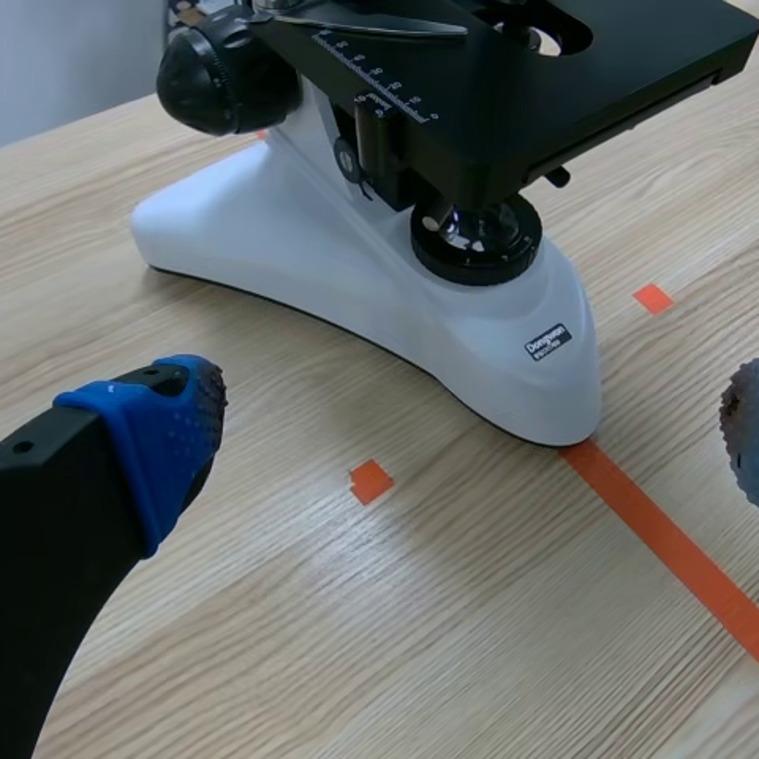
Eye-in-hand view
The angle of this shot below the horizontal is 56 deg.
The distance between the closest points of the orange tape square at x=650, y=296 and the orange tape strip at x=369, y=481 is 19.7 cm.
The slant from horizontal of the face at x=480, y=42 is 1 deg.
